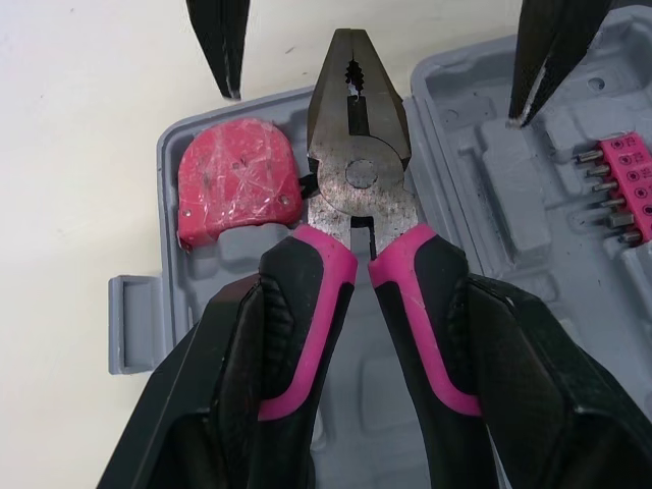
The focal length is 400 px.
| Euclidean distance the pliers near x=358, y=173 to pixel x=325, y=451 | 114 millimetres. |
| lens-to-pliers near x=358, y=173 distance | 105 millimetres. |
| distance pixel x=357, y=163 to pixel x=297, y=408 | 62 millimetres. |
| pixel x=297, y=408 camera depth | 82 millimetres. |
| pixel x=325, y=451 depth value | 158 millimetres. |
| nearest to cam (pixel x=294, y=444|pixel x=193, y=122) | Pixel x=294, y=444. |
